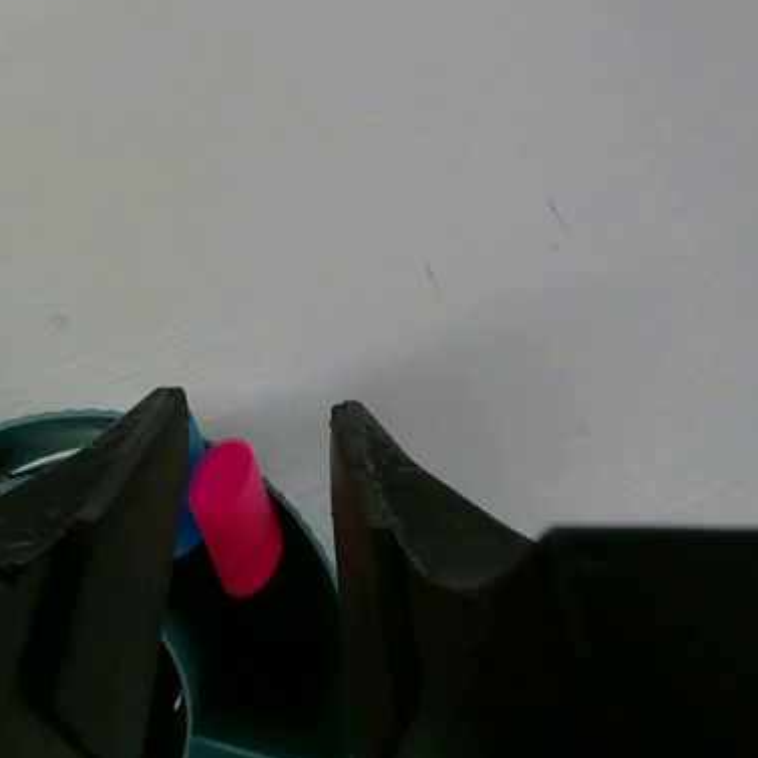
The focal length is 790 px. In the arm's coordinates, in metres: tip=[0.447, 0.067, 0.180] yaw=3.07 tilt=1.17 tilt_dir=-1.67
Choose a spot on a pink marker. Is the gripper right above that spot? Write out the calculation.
Pink marker: pixel (230, 501)
Where the gripper would land: (250, 449)
Error right in the picture ≈ -0.005 m
Error up in the picture ≈ -0.013 m
Picture right, in the arm's axes = (cos(yaw), sin(yaw)) = (cos(3.07), sin(3.07)) = (-0.997, 0.072)
Picture up, in the arm's axes = (-sin(yaw), cos(yaw)) = (-0.072, -0.997)
Move = error right · picture right + error up · picture up = -0.005 · (-0.997, 0.072) + (-0.013) · (-0.072, -0.997) = (0.006, 0.013) m
Goal = tip + move = (0.447, 0.067) + (0.006, 0.013) = (0.453, 0.080) m
Length of the move = √(0.006² + 0.013²) = 0.014 m
Lined up (within 0.02 m)? 0.014 < 0.02, so yes
